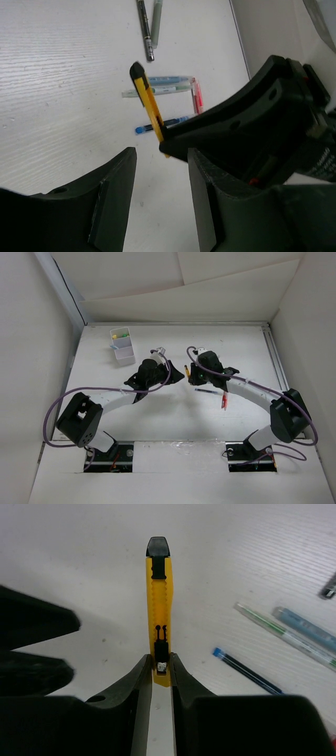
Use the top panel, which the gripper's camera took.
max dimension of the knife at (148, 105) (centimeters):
7.3
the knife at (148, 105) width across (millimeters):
12
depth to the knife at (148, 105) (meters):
0.179
